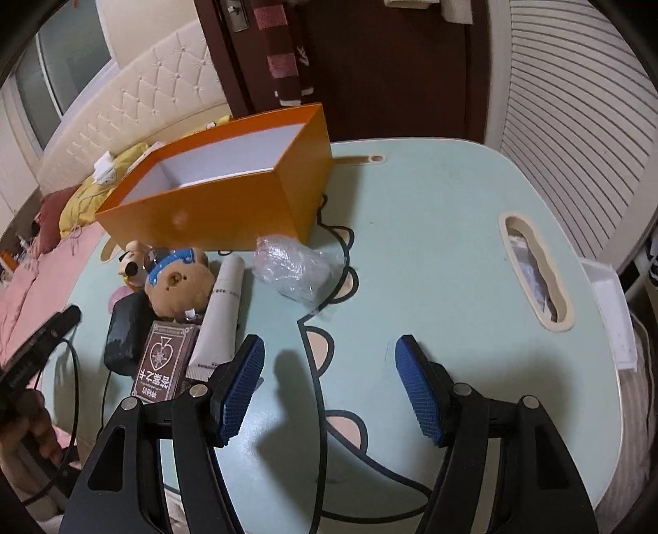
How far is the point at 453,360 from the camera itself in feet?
0.376

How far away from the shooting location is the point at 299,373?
0.126 m

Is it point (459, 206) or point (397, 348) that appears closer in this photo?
point (397, 348)

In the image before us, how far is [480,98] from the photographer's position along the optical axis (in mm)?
502

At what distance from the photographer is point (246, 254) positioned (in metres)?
0.186

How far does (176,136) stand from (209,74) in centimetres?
28.7

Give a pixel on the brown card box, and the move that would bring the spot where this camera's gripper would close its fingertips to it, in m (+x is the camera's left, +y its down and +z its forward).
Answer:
[163, 362], offset (0.097, 0.015, -0.010)

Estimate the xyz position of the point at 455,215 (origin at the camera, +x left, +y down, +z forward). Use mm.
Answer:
(-99, -45, 174)

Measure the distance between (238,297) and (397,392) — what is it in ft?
0.353

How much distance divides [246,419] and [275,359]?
0.039 meters

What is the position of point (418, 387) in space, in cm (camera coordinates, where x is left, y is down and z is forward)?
(-3.4, 4.2, 8.3)

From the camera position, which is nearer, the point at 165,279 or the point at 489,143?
the point at 165,279

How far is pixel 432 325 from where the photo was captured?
0.129 m

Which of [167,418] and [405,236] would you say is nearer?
[167,418]

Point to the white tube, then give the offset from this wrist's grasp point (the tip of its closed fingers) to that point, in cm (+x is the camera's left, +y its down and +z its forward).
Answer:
(220, 318), offset (6.3, -1.1, 0.8)

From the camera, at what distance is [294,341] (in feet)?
0.454

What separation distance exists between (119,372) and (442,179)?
0.310 meters

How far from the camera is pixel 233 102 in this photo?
61.8cm

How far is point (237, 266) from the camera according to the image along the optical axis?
16.1cm
